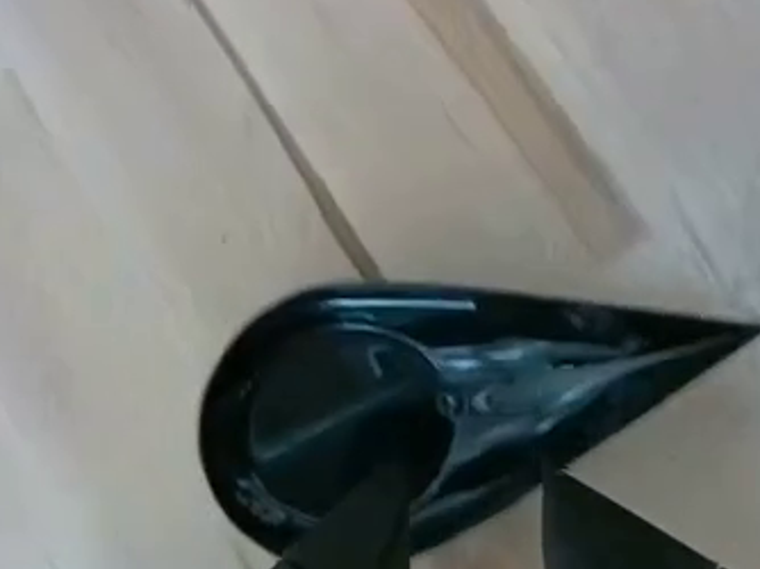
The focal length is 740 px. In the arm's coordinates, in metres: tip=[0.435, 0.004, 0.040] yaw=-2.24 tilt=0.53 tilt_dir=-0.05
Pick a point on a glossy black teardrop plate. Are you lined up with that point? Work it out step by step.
Glossy black teardrop plate: pixel (458, 383)
Where the gripper would land: (504, 495)
Offset right in the picture ≈ -0.006 m
Offset up in the picture ≈ 0.018 m
Picture right, in the arm's axes = (cos(yaw), sin(yaw)) = (cos(-2.24), sin(-2.24)) = (-0.620, -0.784)
Picture up, in the arm's axes = (-sin(yaw), cos(yaw)) = (0.784, -0.620)
Move = offset right · picture right + offset up · picture up = -0.006 · (-0.620, -0.784) + 0.018 · (0.784, -0.620) = (0.018, -0.006) m
Goal = tip + move = (0.435, 0.004) + (0.018, -0.006) = (0.453, -0.002) m
Length of the move = √(0.018² + (-0.006)²) = 0.019 m
Lined up (within 0.02 m)? 0.019 < 0.02, so yes
